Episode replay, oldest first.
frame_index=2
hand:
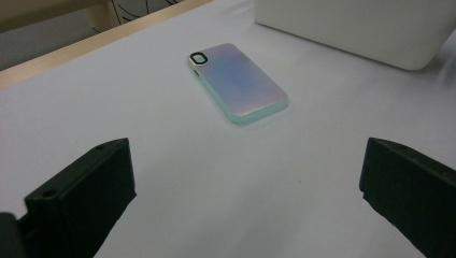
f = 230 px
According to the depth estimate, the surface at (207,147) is 23.1 cm from the camera.
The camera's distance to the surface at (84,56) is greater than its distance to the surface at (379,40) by 4.8 cm.
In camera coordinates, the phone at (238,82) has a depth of 29.2 cm.
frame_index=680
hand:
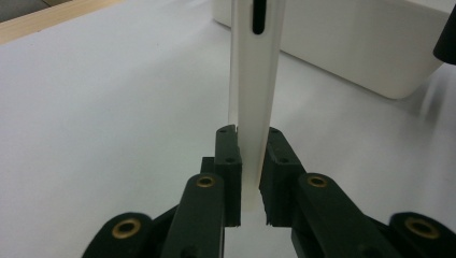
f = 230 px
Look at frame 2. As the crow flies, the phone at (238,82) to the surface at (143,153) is 14.2 cm.
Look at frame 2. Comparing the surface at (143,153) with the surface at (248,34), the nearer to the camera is the surface at (143,153).
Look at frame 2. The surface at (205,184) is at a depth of 20.4 cm.
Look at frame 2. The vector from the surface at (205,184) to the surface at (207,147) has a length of 4.1 cm.
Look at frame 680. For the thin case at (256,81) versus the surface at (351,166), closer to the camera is the thin case at (256,81).
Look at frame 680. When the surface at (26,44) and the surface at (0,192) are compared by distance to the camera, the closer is the surface at (0,192).
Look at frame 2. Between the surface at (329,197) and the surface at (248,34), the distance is 29.4 cm.
